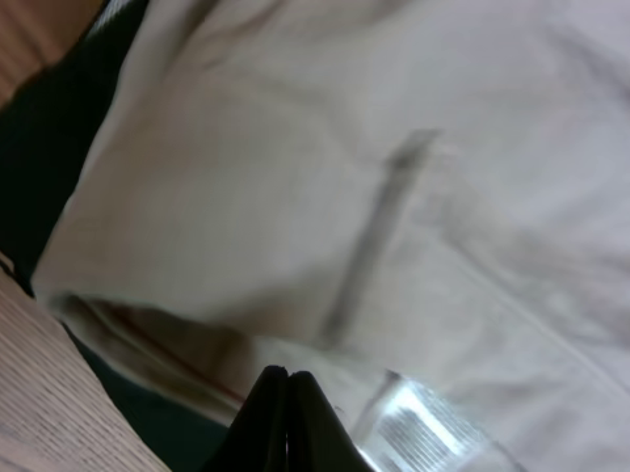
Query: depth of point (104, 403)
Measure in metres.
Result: Approximately 0.230 metres.
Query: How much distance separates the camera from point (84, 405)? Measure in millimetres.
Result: Approximately 229 millimetres.
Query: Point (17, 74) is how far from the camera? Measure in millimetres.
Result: Approximately 193 millimetres.
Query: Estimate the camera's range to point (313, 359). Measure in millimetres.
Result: Approximately 225 millimetres.
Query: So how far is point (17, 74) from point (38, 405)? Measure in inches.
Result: Approximately 6.8 inches.
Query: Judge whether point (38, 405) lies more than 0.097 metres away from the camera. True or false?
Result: True.
